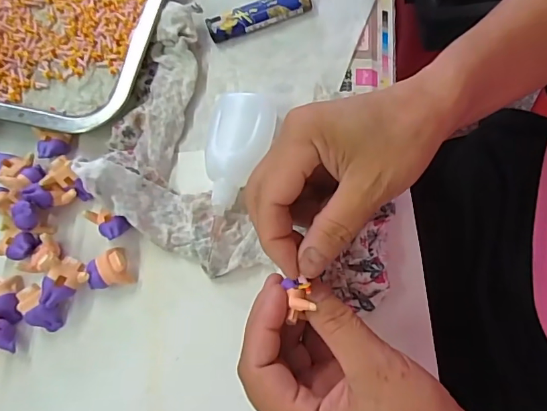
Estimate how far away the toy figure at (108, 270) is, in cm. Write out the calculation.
Edge pixels: (86, 272), (130, 264)
Real span ~ 3.0 cm
Span in pixels = sqrt((130 - 86)**2 + (272 - 264)**2) = 45 px
Focal length ~ 460 px
Depth = focal length * real span / span in pixels = 460 * 3.0 / 45 = 30.7 cm
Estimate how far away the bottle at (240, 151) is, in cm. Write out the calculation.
Edge pixels: (249, 92), (223, 211)
Real span ~ 8.2 cm
Span in pixels = sqrt((249 - 223)**2 + (211 - 92)**2) = 122 px
Depth = focal length * real span / span in pixels = 460 * 8.2 / 122 = 30.9 cm
